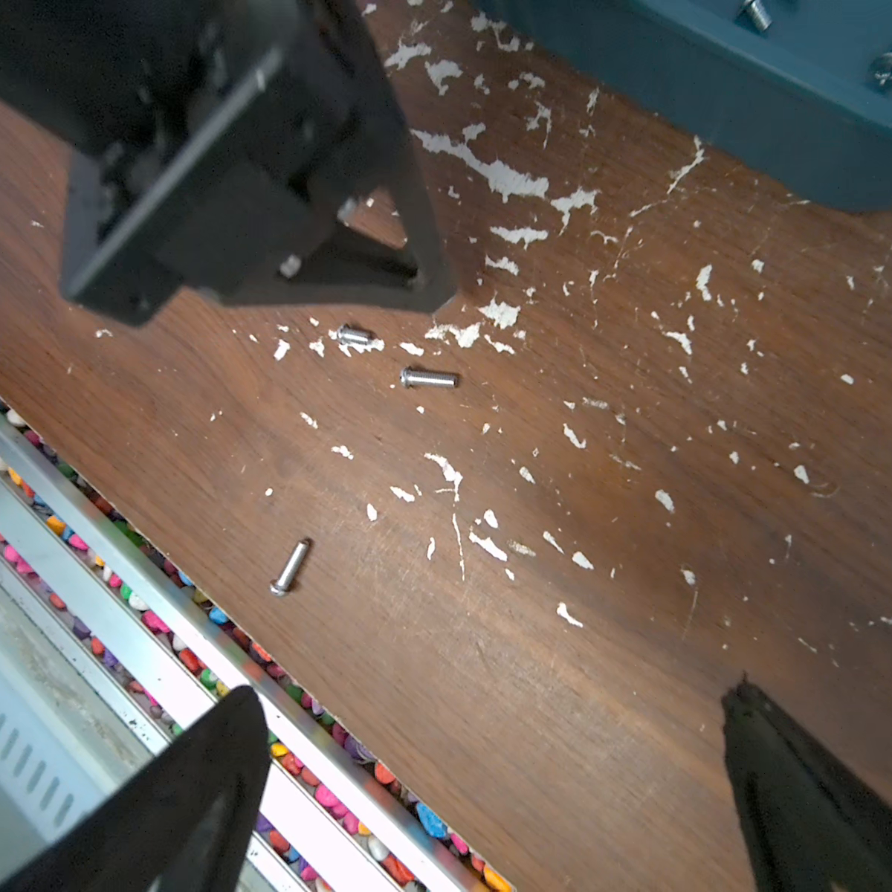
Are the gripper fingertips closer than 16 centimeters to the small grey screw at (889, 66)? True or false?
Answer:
False
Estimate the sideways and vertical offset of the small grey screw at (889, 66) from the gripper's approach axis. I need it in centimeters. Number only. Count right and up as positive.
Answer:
[14.0, 11.7]
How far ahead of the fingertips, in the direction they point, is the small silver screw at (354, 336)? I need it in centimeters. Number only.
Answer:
14.9
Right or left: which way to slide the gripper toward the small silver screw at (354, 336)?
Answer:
left
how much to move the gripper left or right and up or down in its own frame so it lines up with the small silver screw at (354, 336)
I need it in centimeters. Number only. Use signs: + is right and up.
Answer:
[-6.0, 2.6]
